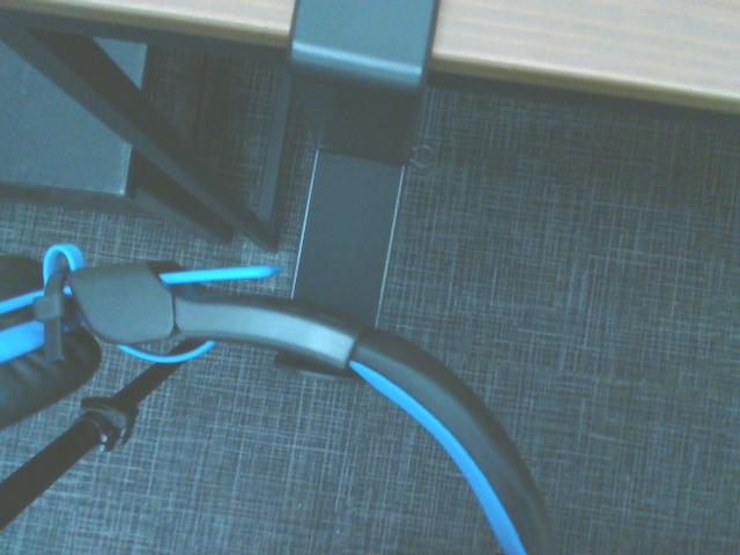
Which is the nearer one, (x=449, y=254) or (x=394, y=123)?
(x=394, y=123)

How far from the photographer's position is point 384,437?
3.071 ft

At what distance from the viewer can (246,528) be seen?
927mm

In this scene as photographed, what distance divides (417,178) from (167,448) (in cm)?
49.5

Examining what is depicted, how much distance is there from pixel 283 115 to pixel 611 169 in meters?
0.455

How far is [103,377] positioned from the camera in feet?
3.115

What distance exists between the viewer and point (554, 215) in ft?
3.181

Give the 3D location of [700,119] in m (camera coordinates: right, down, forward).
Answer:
(0.104, -0.048, 0.224)

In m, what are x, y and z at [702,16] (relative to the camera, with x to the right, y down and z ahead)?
(0.094, -0.073, 0.201)

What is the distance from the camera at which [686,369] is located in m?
0.965

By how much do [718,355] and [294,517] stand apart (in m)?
0.614

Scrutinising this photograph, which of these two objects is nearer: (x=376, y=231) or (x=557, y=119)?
(x=376, y=231)

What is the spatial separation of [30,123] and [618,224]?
74.1 centimetres

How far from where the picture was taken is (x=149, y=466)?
93.4 cm

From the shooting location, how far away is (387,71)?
0.619ft

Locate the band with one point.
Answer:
(347, 347)

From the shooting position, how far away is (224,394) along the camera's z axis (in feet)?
3.084

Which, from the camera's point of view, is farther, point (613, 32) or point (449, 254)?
point (449, 254)
